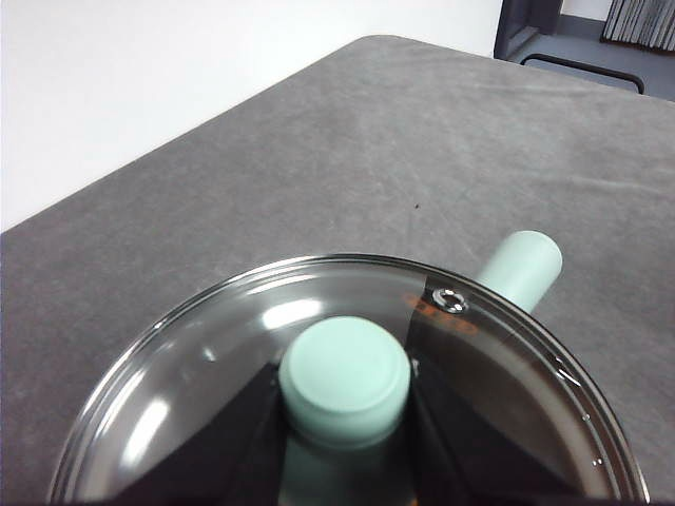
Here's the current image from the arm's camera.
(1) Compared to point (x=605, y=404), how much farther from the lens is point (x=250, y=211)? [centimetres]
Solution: Around 30.1 centimeters, I think.
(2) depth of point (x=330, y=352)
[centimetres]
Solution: It's roughly 11.0 centimeters from the lens.
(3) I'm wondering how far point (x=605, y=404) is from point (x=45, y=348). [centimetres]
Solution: They're about 34.8 centimeters apart.
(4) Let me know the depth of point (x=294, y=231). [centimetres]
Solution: Approximately 43.1 centimeters.
